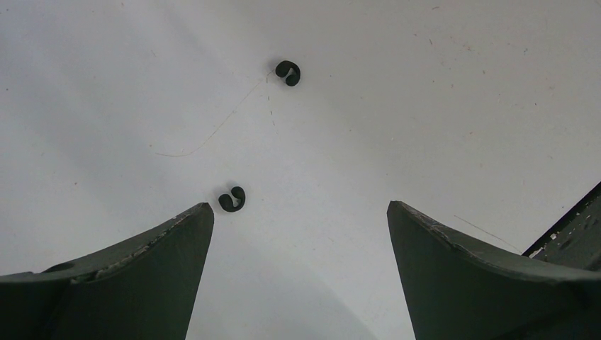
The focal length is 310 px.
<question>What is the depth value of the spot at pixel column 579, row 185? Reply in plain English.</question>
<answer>The spot at pixel column 579, row 185 appears at a camera distance of 30.3 centimeters.</answer>
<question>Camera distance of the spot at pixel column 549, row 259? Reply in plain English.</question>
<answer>The distance from the camera to the spot at pixel column 549, row 259 comes out to 29.8 centimeters.</answer>
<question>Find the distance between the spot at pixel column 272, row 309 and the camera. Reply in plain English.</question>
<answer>In camera coordinates, the spot at pixel column 272, row 309 has a depth of 30.7 centimeters.</answer>
